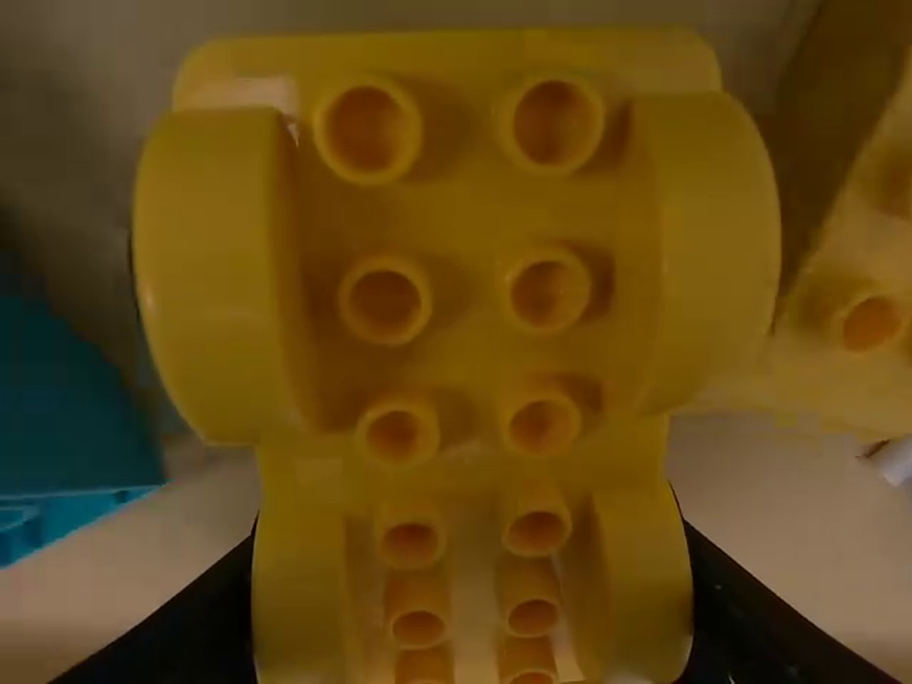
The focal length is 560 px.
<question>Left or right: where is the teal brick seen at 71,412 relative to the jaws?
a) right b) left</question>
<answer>b)</answer>
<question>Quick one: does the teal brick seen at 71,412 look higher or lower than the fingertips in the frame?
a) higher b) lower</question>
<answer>a)</answer>
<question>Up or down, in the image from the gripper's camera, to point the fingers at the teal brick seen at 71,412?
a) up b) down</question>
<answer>a)</answer>
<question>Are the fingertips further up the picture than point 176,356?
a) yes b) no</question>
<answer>b)</answer>
